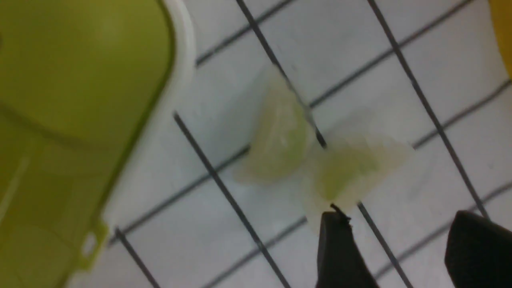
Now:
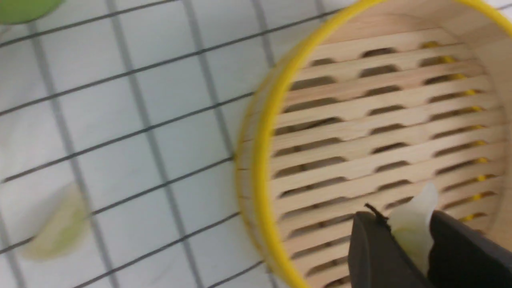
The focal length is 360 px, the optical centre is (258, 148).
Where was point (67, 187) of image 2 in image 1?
[258, 73]
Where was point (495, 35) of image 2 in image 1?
out of view
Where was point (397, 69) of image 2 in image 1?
out of view
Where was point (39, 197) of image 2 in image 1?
[226, 93]
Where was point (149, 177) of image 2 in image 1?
[371, 41]
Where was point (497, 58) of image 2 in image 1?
out of view
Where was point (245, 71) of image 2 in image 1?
out of view
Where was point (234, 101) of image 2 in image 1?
out of view
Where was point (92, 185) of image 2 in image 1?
[292, 65]
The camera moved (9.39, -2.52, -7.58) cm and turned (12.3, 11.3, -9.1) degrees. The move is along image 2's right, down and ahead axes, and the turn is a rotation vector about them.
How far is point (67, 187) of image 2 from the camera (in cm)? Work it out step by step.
Same point in image 1: (258, 73)
Lens distortion: small
Without the rotation = (258, 73) rotated by (-12.3, -11.3, 9.1) degrees = (193, 146)
Disparity in x = 193 - 67 = 126 px
Pixels from centre = 193 - 258 = -65 px
Depth = (focal length * move right - pixels from centre * move ahead) / disparity = (360 * 9.39 - (-65) * (-7.58)) / 126 = (3380.4 - 492.7) / 126 = 2887.7 / 126 = 22.9 cm
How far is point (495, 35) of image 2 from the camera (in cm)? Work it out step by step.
Same point in image 1: out of view, so can't triangulate
Depth by eye ~ 24.4 cm
